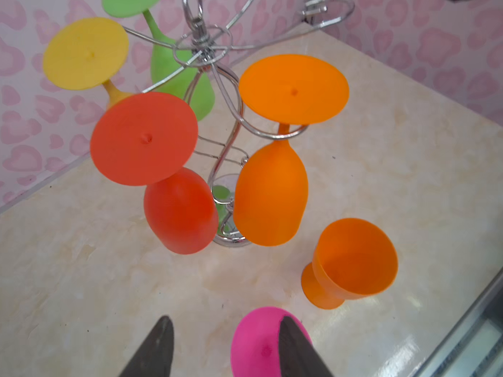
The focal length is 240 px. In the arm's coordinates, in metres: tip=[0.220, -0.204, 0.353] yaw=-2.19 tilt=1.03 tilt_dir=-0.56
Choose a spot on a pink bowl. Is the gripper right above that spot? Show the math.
Pink bowl: at (255, 367)
Going straight down, the gripper lands at: (240, 347)
Error right in the image ≈ 0.015 m
Error up in the image ≈ -0.015 m
Image right, in the arm's axes = (cos(yaw), sin(yaw)) = (cos(-2.19), sin(-2.19)) = (-0.580, -0.814)
Image up, in the arm's axes = (-sin(yaw), cos(yaw)) = (0.814, -0.580)
Move = error right · image right + error up · image up = 0.015 · (-0.580, -0.814) + (-0.015) · (0.814, -0.580) = (-0.021, -0.004) m
New position = tip + move = (0.220, -0.204) + (-0.021, -0.004) = (0.199, -0.208) m
Distance to move = √((-0.021)² + (-0.004)²) = 0.021 m
Lined up (within 0.02 m)? 0.021 ≥ 0.02, so no
